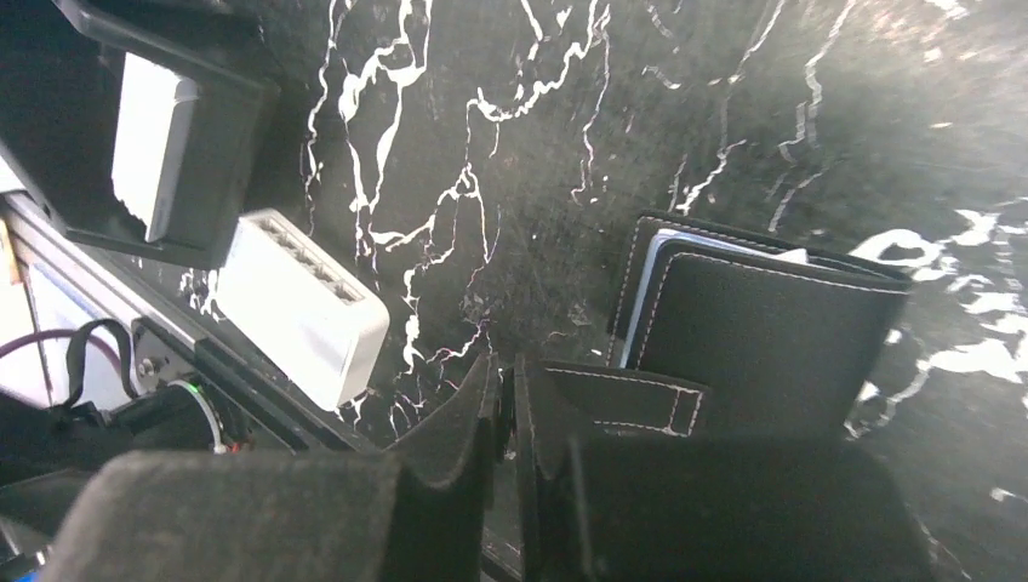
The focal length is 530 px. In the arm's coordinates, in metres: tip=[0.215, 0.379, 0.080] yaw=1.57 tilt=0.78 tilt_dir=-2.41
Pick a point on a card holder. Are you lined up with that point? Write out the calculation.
Card holder: pixel (764, 327)
Going straight down, the gripper lands at: (602, 299)
Error right in the image ~ 0.060 m
Error up in the image ~ 0.010 m (as if seen from straight overhead; perspective puts the point's pixel below the landing spot)
Image right, in the arm's axes = (cos(yaw), sin(yaw)) = (cos(1.57), sin(1.57)) = (0.001, 1.000)
Image up, in the arm's axes = (-sin(yaw), cos(yaw)) = (-1.000, 0.001)
Move = error right * image right + error up * image up = 0.060 * (0.001, 1.000) + 0.010 * (-1.000, 0.001) = (-0.010, 0.060) m
Target = tip + move = (0.215, 0.379) + (-0.010, 0.060) = (0.205, 0.439) m
Length of the move = sqrt((-0.010)**2 + 0.060**2) = 0.061 m
Lined up (within 0.02 m)? 0.061 >= 0.02, so no
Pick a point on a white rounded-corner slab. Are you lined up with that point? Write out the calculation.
White rounded-corner slab: pixel (303, 309)
Going straight down, the gripper lands at: (602, 299)
Error right in the image ~ -0.152 m
Error up in the image ~ -0.026 m
Image right, in the arm's axes = (cos(yaw), sin(yaw)) = (cos(1.57), sin(1.57)) = (0.001, 1.000)
Image up, in the arm's axes = (-sin(yaw), cos(yaw)) = (-1.000, 0.001)
Move = error right * image right + error up * image up = -0.152 * (0.001, 1.000) + (-0.026) * (-1.000, 0.001) = (0.026, -0.152) m
Target = tip + move = (0.215, 0.379) + (0.026, -0.152) = (0.241, 0.227) m
Length of the move = sqrt(0.026**2 + (-0.152)**2) = 0.154 m
Lined up (within 0.02 m)? 0.154 >= 0.02, so no
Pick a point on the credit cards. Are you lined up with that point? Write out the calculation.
Credit cards: pixel (727, 246)
Going straight down, the gripper lands at: (602, 299)
Error right in the image ~ 0.046 m
Error up in the image ~ 0.030 m
Image right, in the arm's axes = (cos(yaw), sin(yaw)) = (cos(1.57), sin(1.57)) = (0.001, 1.000)
Image up, in the arm's axes = (-sin(yaw), cos(yaw)) = (-1.000, 0.001)
Move = error right * image right + error up * image up = 0.046 * (0.001, 1.000) + 0.030 * (-1.000, 0.001) = (-0.030, 0.046) m
Target = tip + move = (0.215, 0.379) + (-0.030, 0.046) = (0.185, 0.425) m
Length of the move = sqrt((-0.030)**2 + 0.046**2) = 0.055 m
Lined up (within 0.02 m)? 0.055 >= 0.02, so no
